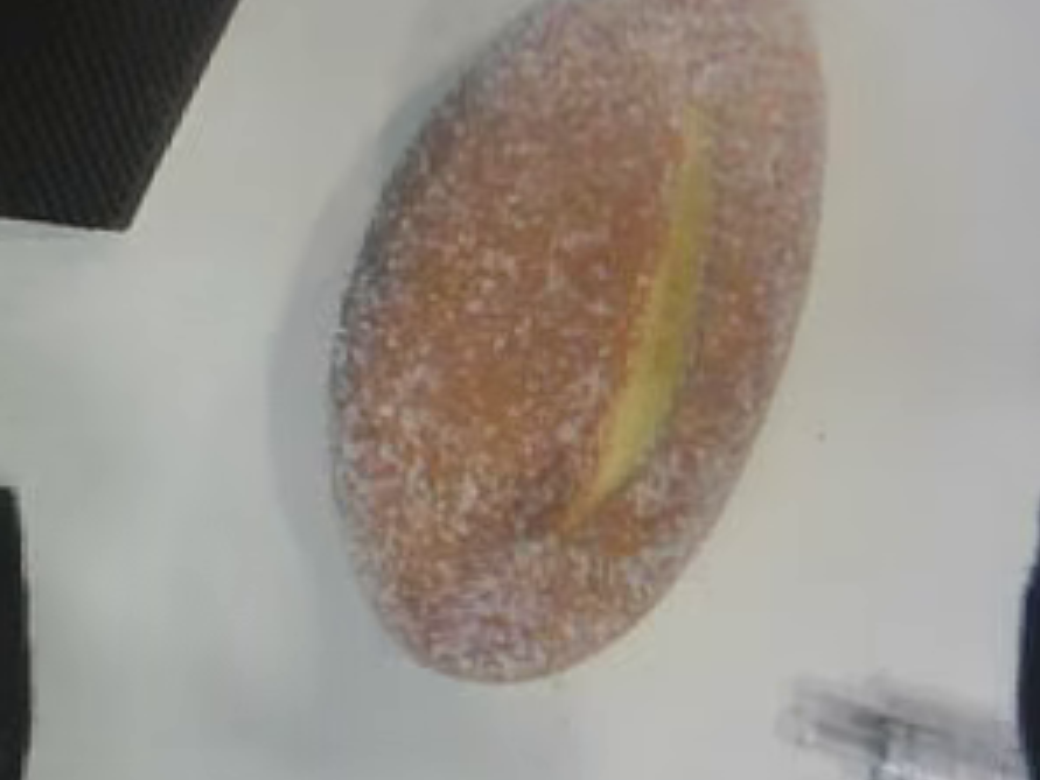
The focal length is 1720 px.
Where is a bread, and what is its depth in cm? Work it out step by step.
Pixel: (576, 316)
Endpoints: (368, 227), (779, 377)
Span in the image = √((779 - 368)² + (377 - 227)²) = 438 px
True span ≈ 5.9 cm
Depth = focal length · true span / span in the image = 1720 · 5.9 / 438 = 23.2 cm
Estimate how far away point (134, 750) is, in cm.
29.7
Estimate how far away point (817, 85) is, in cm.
24.7
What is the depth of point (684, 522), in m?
0.228
